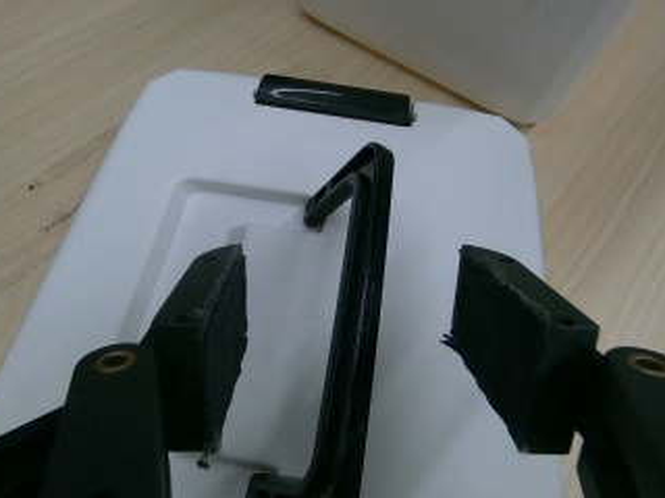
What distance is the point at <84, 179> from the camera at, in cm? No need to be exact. The camera sees the point at <84, 179> at a depth of 20 cm.
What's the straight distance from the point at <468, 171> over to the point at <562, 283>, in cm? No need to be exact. From the point at <468, 171> to the point at <562, 283> it is 6 cm.
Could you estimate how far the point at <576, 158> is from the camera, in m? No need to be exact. The camera is separated from the point at <576, 158> by 0.23 m.
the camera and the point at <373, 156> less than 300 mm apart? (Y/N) Y
